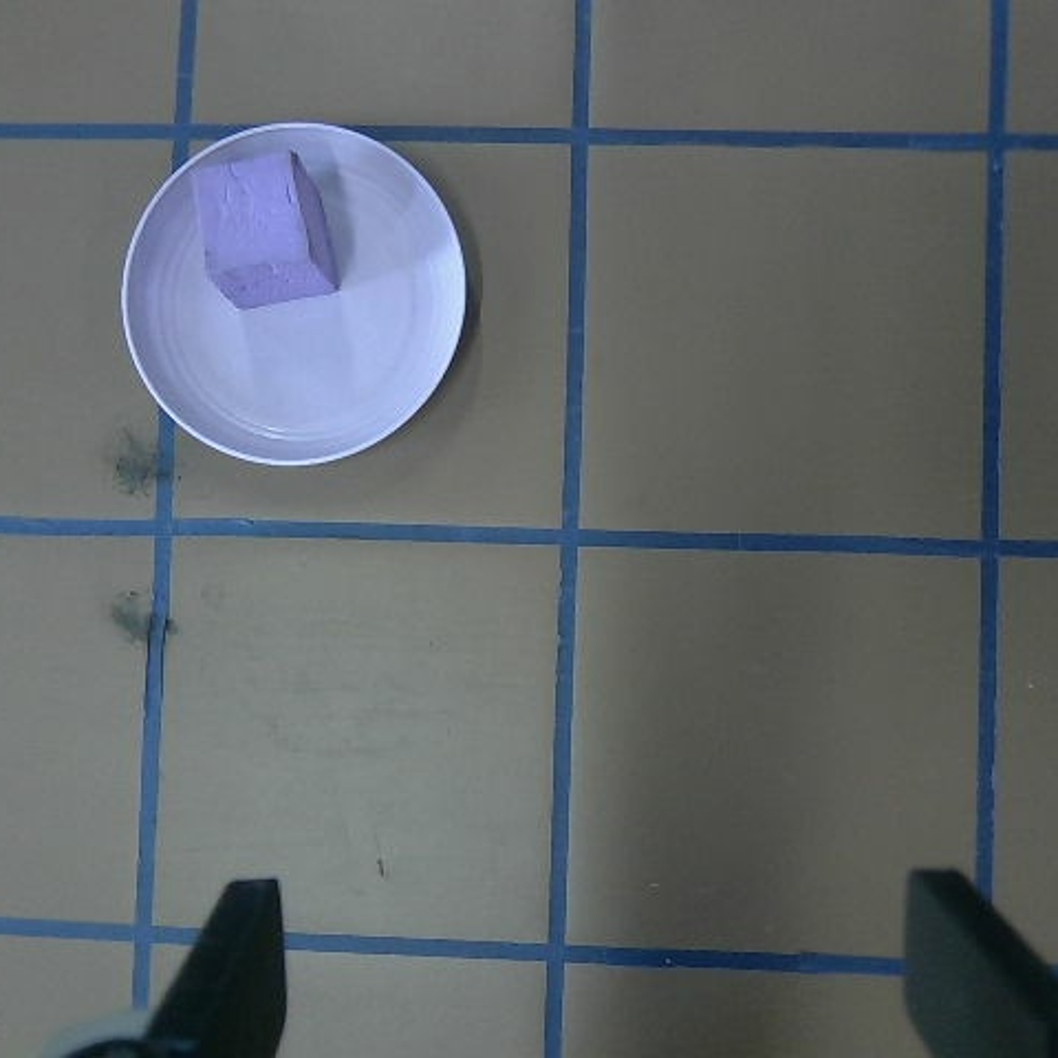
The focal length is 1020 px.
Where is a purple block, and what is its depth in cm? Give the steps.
Position in the image: (263, 221)
Edges: (250, 158), (277, 301)
Size in pixels = √((277 - 250)² + (301 - 158)²) = 146 px
Actual size ≈ 7.9 cm
Depth = focal length × actual size / size in pixels = 1020 × 7.9 / 146 = 55.2 cm
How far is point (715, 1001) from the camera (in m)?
0.577
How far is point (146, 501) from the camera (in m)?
0.606
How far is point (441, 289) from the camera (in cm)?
59.1
